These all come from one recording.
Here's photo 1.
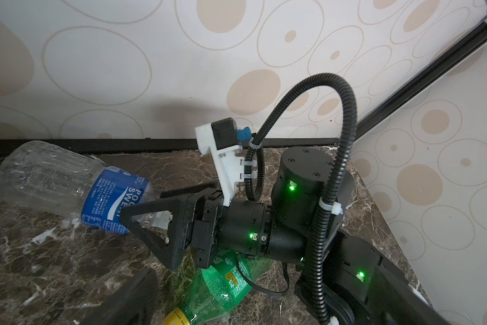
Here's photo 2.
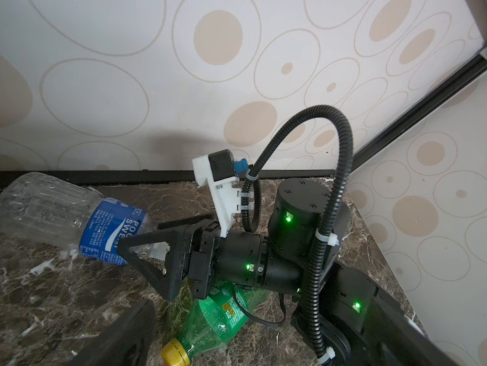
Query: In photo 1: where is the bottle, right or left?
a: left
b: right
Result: a
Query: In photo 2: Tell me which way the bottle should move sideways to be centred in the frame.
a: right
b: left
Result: a
